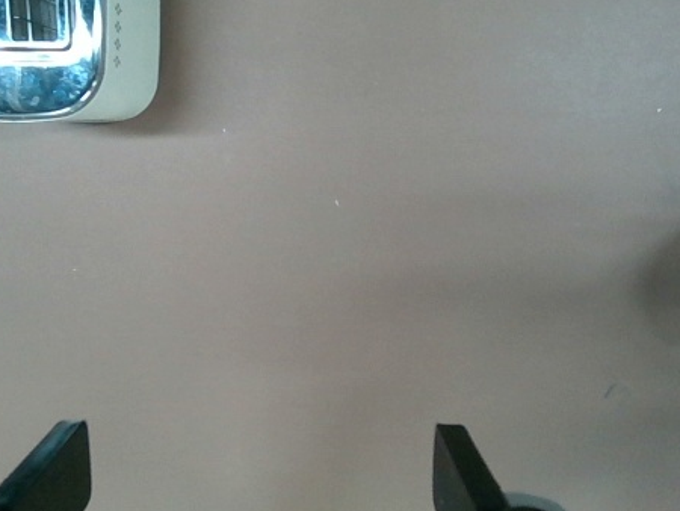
In terms of distance to the camera, between pixel (73, 14) and pixel (419, 268) the larger belongs to pixel (419, 268).
The range from the camera to pixel (511, 319) is 25.7 inches.
The depth at pixel (594, 398) is 26.6 inches.
Between pixel (419, 268) and pixel (511, 319), the distance is 4.6 inches.
